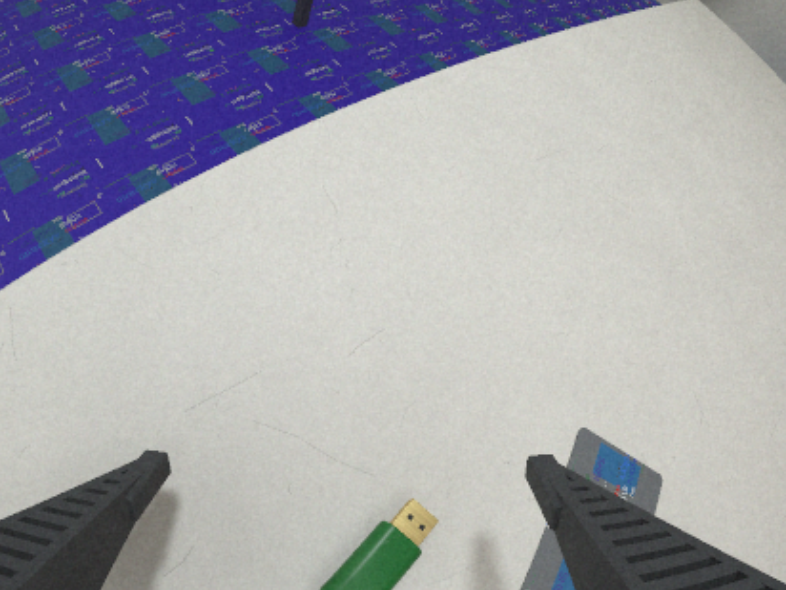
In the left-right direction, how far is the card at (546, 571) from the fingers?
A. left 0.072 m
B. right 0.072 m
B. right 0.072 m
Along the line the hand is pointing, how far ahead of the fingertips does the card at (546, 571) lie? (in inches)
0.9 in
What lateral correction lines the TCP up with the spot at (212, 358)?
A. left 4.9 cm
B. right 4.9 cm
A. left 4.9 cm
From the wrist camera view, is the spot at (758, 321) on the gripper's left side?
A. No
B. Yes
A. No
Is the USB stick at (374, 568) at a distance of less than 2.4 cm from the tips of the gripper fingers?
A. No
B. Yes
A. No
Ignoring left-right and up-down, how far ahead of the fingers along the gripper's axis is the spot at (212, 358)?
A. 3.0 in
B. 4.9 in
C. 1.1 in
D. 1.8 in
D. 1.8 in
